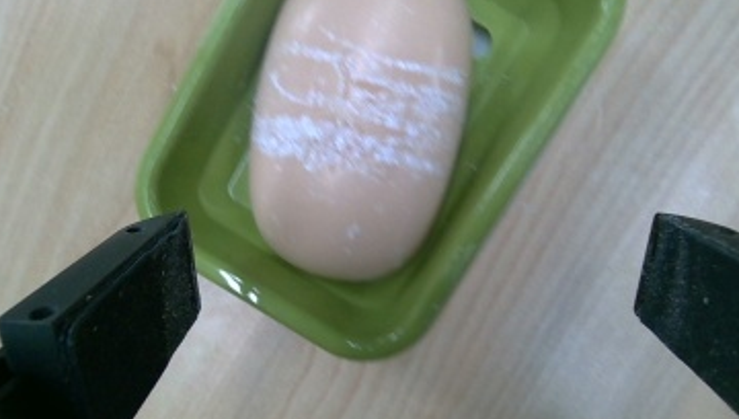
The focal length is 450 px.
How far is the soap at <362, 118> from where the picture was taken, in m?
0.111 meters
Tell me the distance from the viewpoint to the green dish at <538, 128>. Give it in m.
0.115 meters
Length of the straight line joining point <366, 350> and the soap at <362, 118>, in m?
0.057 meters
